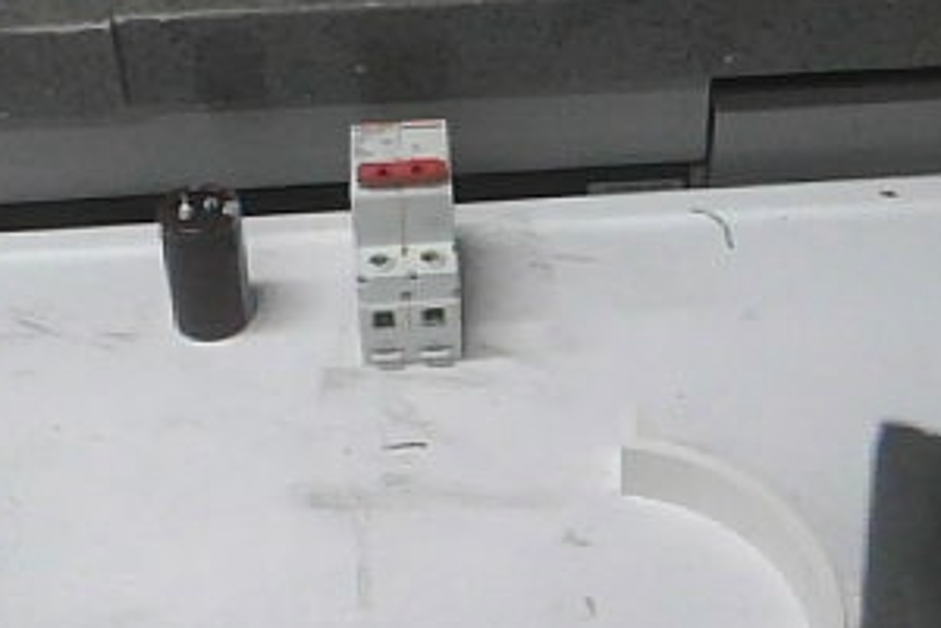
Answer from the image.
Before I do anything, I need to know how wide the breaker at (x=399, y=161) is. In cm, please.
About 3.3 centimeters, judging by the image.
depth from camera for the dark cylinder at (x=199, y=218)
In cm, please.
Approximately 53.8 centimeters.
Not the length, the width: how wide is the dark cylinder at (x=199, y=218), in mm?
Approximately 26 millimeters.
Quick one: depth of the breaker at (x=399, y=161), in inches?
Estimated at 20.7 inches.
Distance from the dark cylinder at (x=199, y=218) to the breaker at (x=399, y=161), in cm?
7.4 centimeters
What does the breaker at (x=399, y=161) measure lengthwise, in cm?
8.3 centimeters, roughly.
